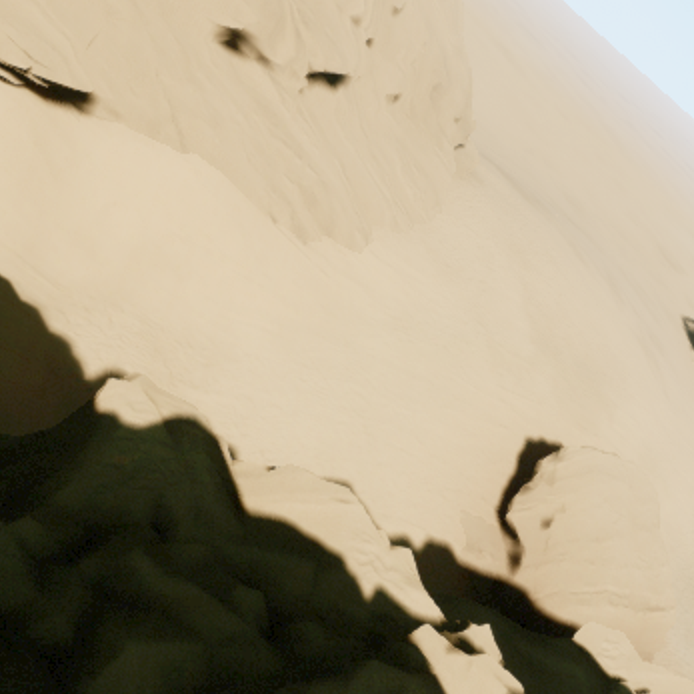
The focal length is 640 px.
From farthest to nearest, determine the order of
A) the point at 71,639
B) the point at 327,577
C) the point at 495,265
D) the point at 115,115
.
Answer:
the point at 495,265 → the point at 115,115 → the point at 327,577 → the point at 71,639

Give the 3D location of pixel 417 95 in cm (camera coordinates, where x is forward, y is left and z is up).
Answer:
(3612, -373, 1359)

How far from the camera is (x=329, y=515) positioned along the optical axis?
9.56m

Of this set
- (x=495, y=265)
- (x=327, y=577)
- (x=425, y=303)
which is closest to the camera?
(x=327, y=577)

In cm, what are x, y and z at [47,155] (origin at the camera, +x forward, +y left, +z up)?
(2149, 1006, 636)

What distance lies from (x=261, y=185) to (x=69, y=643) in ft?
74.3

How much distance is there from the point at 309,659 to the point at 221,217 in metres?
20.9

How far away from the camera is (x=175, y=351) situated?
23.9 meters

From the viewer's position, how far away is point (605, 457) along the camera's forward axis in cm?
3040

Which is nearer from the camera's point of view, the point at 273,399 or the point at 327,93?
the point at 273,399

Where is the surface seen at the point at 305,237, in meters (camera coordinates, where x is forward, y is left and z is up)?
(29.01, 1.93, 4.84)

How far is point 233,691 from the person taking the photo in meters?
6.41

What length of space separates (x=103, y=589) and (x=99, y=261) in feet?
59.6

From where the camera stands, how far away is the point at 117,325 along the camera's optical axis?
74.3 ft

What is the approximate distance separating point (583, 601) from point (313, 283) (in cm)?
1796

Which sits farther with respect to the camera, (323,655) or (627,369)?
(627,369)

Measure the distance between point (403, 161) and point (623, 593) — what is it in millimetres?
23933

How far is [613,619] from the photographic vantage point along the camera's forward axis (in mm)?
27213

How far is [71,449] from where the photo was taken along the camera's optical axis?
8.60 meters

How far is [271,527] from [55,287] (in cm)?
1595

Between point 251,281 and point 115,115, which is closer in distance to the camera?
point 115,115

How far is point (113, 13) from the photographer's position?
71.0 feet

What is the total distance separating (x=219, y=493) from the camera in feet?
30.3
